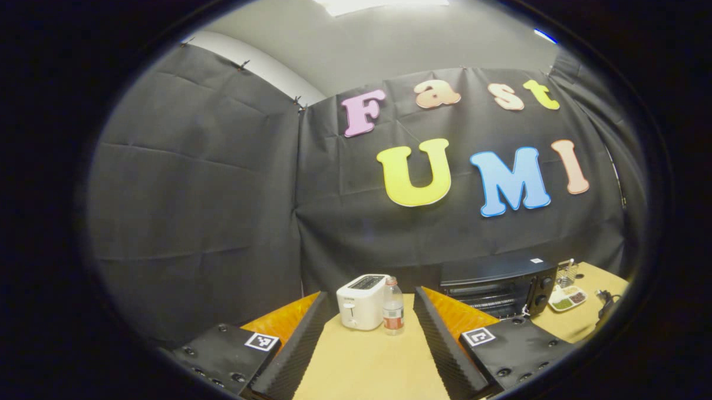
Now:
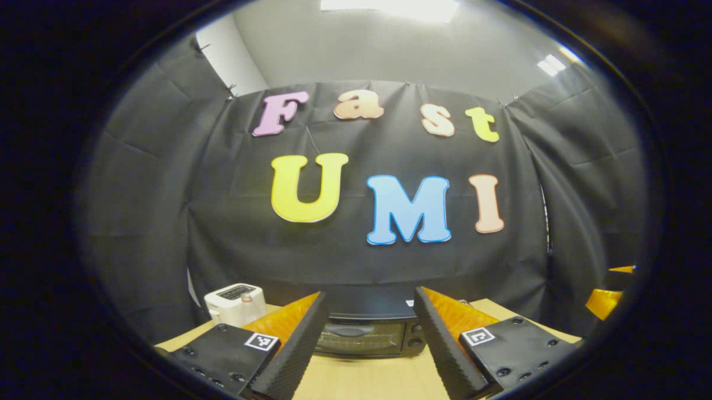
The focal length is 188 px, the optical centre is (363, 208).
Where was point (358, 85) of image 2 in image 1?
[423, 76]
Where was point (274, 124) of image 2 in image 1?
[363, 123]
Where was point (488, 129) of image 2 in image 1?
[548, 99]
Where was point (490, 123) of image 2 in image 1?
[546, 92]
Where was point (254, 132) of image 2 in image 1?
[346, 134]
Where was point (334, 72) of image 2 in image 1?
[385, 70]
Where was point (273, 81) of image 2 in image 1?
[327, 90]
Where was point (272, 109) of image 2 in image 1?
[354, 110]
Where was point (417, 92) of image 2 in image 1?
[476, 74]
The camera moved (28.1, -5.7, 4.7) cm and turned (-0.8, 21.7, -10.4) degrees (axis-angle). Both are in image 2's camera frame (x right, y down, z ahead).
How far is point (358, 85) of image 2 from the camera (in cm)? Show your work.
Same point in image 1: (423, 76)
Lens distortion: too large to triangulate
Depth ≈ 103.7 cm
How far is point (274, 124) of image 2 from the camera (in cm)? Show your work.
Same point in image 1: (363, 123)
Lens distortion: too large to triangulate
Depth ≈ 96.0 cm
